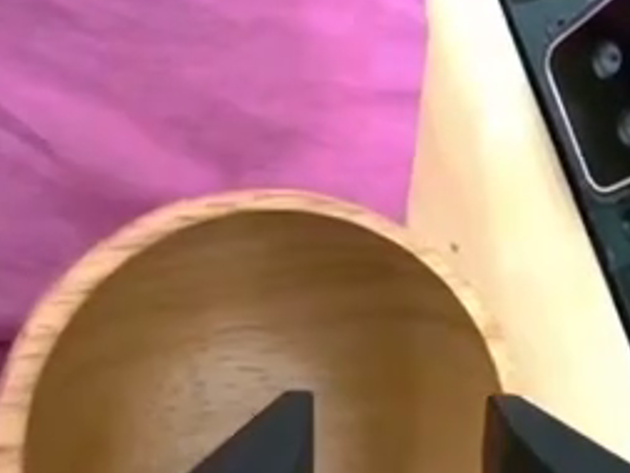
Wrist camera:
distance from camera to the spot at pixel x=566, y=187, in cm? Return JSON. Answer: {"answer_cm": 23}
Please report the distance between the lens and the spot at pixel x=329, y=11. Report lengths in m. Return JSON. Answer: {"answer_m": 0.21}
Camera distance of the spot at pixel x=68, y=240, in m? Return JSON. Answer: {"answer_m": 0.18}
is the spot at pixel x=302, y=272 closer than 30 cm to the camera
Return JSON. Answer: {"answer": true}
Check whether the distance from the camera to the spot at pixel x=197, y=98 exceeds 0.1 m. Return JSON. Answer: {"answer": true}
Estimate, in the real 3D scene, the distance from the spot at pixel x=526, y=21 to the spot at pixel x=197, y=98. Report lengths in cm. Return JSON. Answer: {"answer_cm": 10}
